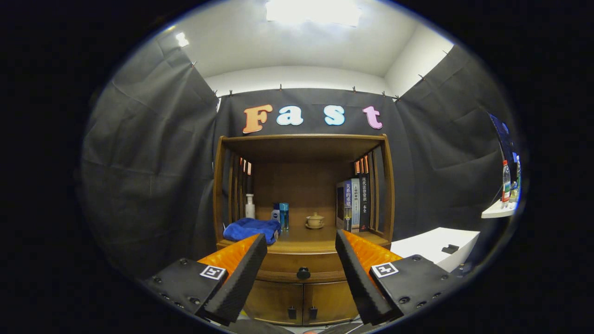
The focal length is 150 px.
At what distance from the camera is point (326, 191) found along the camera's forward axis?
2.581 feet

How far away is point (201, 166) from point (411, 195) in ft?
5.99

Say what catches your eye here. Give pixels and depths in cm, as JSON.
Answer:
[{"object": "saucer", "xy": [314, 228], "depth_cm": 65.8}]

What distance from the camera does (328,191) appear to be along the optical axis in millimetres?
786

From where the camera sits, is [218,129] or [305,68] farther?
[305,68]

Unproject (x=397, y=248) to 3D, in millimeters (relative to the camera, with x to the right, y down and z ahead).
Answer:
(462, 418, 533)

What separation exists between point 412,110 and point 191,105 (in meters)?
2.20

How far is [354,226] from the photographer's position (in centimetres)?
55.9

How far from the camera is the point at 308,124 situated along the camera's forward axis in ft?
4.33

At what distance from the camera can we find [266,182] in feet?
2.64

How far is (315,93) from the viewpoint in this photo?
1.43m

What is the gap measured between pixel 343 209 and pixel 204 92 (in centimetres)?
167.1

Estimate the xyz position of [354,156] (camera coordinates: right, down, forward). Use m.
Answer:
(0.255, -0.094, 0.691)

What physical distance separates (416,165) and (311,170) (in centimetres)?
112.2

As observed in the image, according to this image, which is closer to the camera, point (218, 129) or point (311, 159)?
point (311, 159)

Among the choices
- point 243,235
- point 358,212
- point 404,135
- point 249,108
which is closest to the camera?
point 243,235

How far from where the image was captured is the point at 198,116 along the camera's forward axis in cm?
104.5

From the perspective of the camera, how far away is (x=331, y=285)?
0.32m
